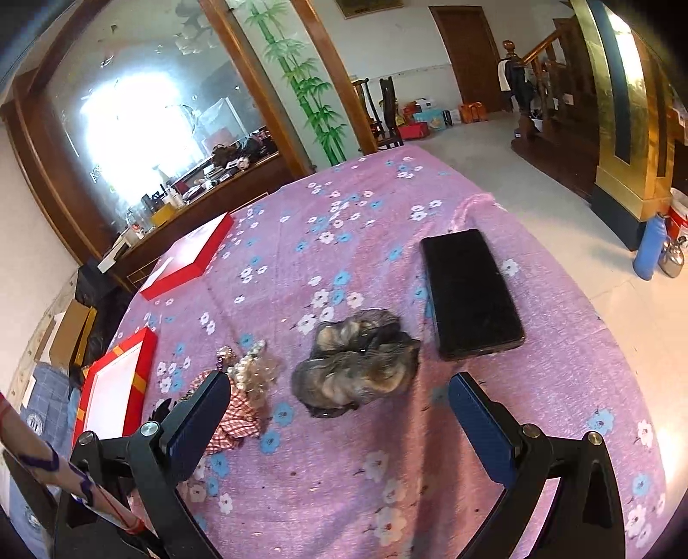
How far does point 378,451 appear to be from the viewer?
0.557ft

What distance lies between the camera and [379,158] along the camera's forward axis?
593 mm

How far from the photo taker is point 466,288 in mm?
230

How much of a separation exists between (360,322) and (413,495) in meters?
0.14

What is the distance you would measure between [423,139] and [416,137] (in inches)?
5.66

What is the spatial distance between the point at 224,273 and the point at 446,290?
0.40 metres

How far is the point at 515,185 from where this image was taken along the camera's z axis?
62.04 inches

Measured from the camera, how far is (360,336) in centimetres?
19.6

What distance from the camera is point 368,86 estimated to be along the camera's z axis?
2628mm

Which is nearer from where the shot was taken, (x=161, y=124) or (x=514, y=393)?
(x=514, y=393)

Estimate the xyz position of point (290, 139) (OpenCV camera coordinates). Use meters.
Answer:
(-0.162, -0.526, 0.757)

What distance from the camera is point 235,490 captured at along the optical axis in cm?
17.7

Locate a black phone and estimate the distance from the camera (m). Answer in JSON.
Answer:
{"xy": [470, 293], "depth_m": 0.224}

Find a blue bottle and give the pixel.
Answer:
(649, 250)

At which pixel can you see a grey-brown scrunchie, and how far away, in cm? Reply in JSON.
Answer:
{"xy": [354, 366], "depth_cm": 16.0}

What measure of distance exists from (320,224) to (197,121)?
2.747 feet

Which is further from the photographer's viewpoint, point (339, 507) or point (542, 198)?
point (542, 198)

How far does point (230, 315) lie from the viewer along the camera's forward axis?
0.37m

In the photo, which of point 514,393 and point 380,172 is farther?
point 380,172

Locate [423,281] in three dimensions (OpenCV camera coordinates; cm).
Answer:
(8.6, -1.6, 26.3)
